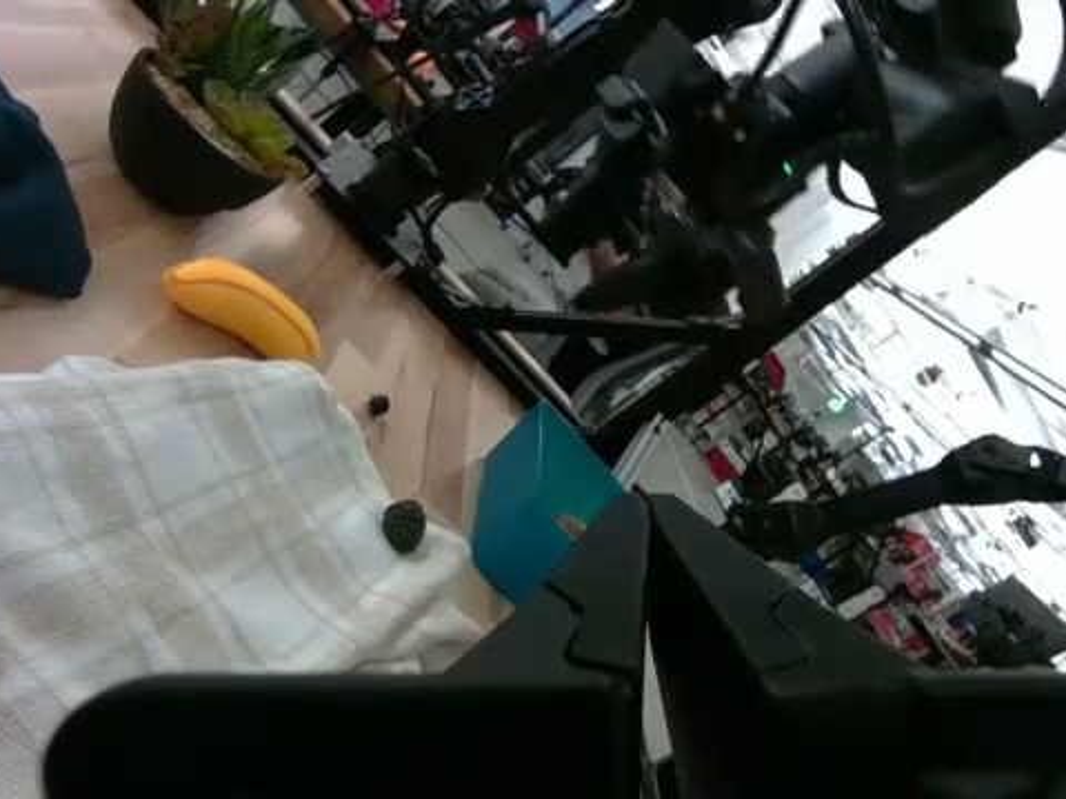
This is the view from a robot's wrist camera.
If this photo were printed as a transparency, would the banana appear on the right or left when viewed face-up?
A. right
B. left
B
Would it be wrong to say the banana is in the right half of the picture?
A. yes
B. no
A
